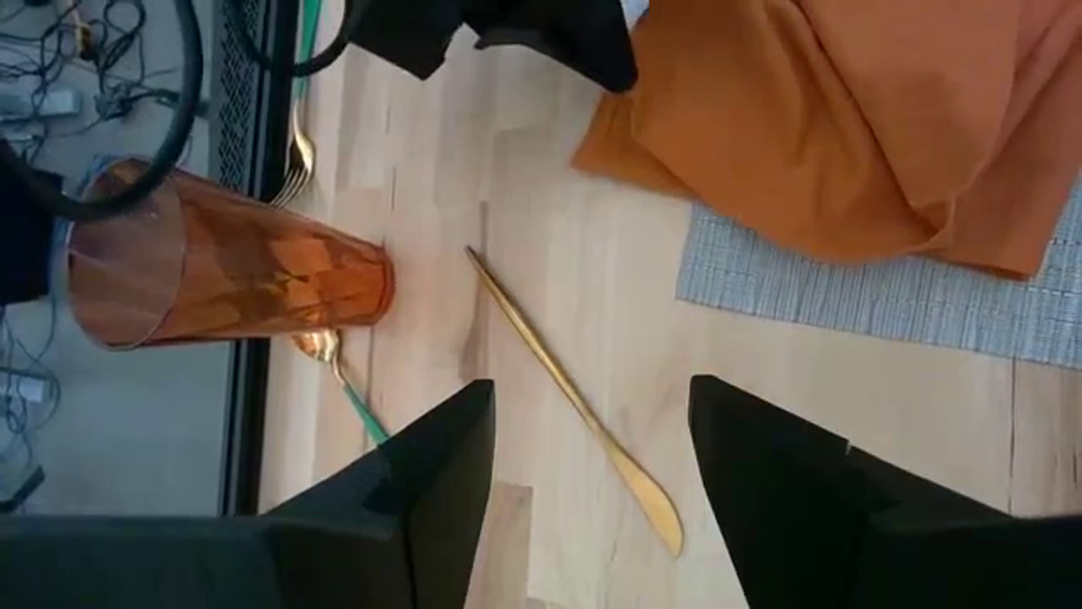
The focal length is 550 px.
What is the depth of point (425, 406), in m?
0.366
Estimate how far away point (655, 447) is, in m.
0.306
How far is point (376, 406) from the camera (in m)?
0.381
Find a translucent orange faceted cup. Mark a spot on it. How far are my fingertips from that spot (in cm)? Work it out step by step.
Where the fingertips would meet: at (596, 405), depth ≈ 11.0 cm
Translucent orange faceted cup: at (222, 274), depth ≈ 25.8 cm
Forward = object depth − fingertip depth = 25.8 − 11.0 = 14.8 cm
Right of the fingertips ≈ -16.4 cm
Down from the fingertips ≈ -3.6 cm
Distance = √(forward² + right² + down²) = √(14.8² + (-16.4)² + (-3.6)²) = 22.4 cm
